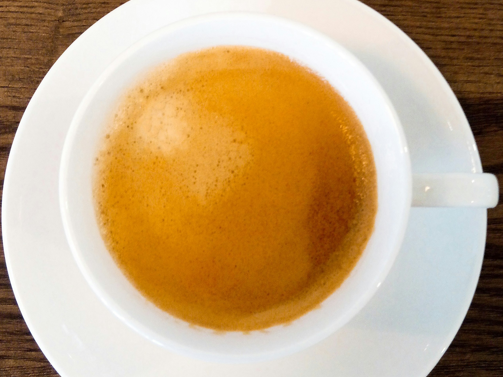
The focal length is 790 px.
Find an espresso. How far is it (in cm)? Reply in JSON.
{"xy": [235, 187], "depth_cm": 22.2}
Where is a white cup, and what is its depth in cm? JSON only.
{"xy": [383, 154], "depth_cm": 21.1}
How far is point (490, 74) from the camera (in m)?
0.253
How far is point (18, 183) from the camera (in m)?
0.226
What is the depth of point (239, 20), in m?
0.204
